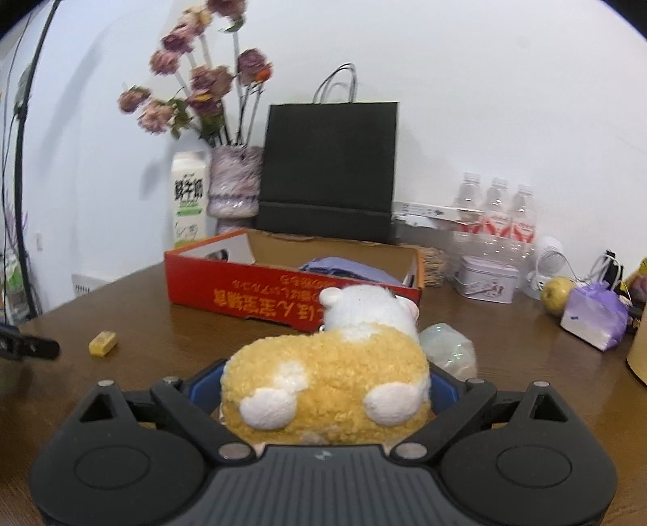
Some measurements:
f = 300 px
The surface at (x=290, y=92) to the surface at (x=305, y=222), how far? Estimated: 0.328 metres.
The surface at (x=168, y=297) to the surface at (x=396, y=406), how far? Estimated: 0.387 metres.
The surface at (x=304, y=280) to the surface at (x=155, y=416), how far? Estimated: 0.243 metres.
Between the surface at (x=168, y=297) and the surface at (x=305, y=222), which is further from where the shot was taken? The surface at (x=305, y=222) is the more distant one.
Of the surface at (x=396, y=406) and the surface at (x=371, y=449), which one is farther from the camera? I'd go with the surface at (x=396, y=406).
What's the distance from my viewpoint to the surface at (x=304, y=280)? Roughly 0.313 metres.
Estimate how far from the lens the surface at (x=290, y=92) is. I'd estimate 0.569 metres.
